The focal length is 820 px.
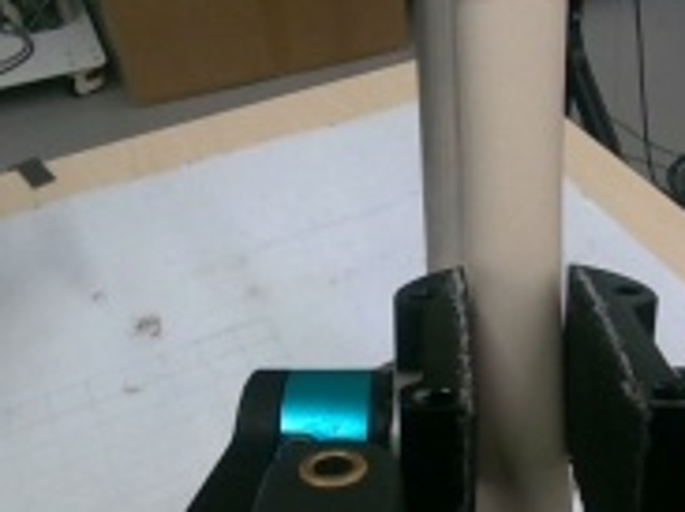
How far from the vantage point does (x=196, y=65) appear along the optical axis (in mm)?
2143

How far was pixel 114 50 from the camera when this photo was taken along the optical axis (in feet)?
7.496

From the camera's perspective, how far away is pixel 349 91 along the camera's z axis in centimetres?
79.4

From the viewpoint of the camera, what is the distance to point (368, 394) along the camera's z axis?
0.081 meters

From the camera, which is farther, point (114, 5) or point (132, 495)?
point (114, 5)

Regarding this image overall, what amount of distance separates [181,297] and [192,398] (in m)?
0.096

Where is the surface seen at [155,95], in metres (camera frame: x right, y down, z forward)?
(-0.465, -0.404, 2.158)

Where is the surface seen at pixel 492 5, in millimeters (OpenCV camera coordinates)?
(17, -28, 91)

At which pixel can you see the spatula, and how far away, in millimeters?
[514,140], 94 millimeters

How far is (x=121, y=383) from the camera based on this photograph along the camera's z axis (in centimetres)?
51.8

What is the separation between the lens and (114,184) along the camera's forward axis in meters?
0.692

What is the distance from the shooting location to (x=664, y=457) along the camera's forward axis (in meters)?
0.072

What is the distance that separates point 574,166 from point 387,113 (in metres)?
0.176

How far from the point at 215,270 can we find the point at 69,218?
0.143m

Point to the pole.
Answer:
(439, 87)

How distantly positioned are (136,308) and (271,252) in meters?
0.101

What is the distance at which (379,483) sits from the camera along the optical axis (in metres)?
0.064

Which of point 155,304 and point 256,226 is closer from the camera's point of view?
point 155,304

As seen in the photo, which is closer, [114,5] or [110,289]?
[110,289]
